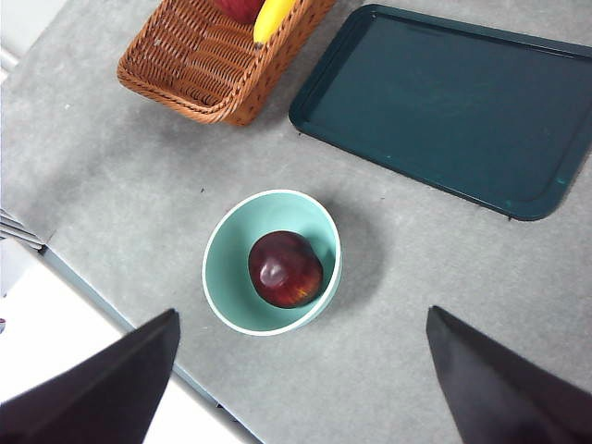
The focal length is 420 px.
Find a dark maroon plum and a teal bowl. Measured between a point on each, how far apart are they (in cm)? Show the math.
Dark maroon plum: pixel (285, 268), depth ≈ 32.4 cm
Teal bowl: pixel (223, 278), depth ≈ 35.6 cm
Offset in the image plane ≈ 5.6 cm
Depth offset = 35.6 - 32.4 = 3.2 cm
Total distance = sqrt(offset in the image plane^2 + depth offset^2) = sqrt(5.6^2 + 3.2^2) = 6.4 cm
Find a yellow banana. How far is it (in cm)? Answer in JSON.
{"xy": [273, 18], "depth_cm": 43.4}
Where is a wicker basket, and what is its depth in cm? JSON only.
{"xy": [208, 65], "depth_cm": 51.0}
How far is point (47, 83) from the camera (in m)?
0.639
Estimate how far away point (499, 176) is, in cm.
34.2
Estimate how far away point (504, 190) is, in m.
0.336
